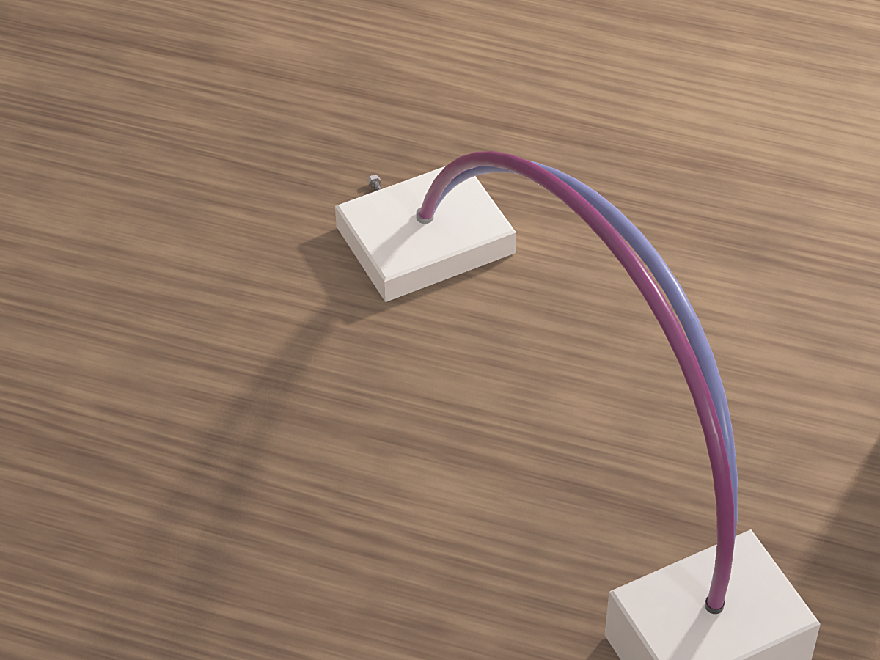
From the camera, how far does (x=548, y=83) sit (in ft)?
5.569

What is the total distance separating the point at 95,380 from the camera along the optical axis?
1493 millimetres

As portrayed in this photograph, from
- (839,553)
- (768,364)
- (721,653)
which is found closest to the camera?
(721,653)

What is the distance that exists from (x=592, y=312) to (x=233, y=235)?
0.940 feet

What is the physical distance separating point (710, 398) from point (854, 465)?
0.928 feet

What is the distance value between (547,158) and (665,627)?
0.484 m

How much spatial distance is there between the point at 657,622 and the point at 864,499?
215 millimetres

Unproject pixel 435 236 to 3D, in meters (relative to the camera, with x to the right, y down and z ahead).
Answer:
(-0.004, -0.071, 1.548)

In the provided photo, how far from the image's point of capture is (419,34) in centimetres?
173.9

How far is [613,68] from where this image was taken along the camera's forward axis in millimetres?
1709

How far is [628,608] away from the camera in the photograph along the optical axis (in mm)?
1296

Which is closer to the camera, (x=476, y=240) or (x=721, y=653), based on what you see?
(x=721, y=653)

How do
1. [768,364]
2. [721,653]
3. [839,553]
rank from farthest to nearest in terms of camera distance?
[768,364] → [839,553] → [721,653]

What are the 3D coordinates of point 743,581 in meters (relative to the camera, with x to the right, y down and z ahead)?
(0.195, 0.162, 1.309)

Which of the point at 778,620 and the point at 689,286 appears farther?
the point at 689,286

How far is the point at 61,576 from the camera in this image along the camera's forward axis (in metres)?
1.381

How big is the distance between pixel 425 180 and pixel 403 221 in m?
0.046

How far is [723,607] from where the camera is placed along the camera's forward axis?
1292 millimetres

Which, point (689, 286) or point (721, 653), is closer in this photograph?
point (721, 653)

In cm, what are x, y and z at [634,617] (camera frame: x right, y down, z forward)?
(12.3, 18.2, 129.2)

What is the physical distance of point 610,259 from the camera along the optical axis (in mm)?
1567

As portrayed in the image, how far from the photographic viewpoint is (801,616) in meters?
1.292

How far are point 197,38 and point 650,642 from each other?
28.42 inches
